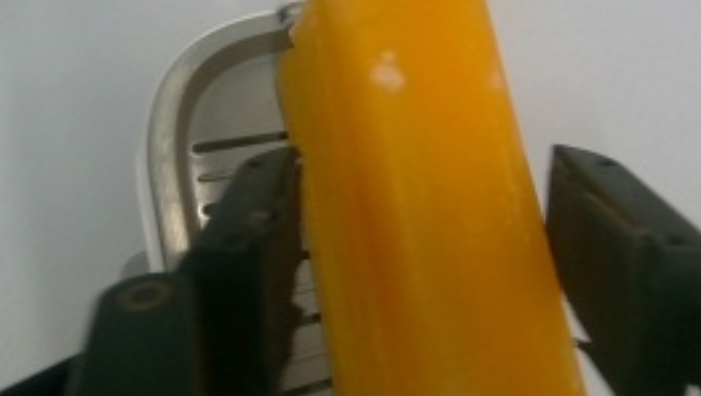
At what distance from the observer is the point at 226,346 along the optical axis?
0.250 feet

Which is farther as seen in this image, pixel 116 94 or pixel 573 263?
pixel 116 94

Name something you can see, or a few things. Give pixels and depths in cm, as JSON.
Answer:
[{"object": "slotted metal dish", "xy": [191, 127], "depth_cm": 14.4}]

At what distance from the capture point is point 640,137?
0.20 m

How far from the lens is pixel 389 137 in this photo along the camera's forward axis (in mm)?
92

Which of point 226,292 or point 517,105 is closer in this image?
point 226,292

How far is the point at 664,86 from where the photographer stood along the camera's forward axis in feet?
0.66

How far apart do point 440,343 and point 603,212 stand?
0.03m

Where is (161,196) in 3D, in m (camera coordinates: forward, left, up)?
(0.130, 0.041, 0.000)

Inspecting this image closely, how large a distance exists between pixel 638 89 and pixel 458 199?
5.73 inches

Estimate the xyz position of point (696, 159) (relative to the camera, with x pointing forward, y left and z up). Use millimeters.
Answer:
(200, -123, 14)

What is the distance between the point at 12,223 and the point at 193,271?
14.1 centimetres

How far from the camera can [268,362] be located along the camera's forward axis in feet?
0.26

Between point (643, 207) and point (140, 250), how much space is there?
152 millimetres

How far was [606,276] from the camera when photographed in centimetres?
8.0

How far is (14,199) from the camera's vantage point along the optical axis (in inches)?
7.36

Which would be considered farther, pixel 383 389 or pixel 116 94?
pixel 116 94

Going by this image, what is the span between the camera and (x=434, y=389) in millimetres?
87
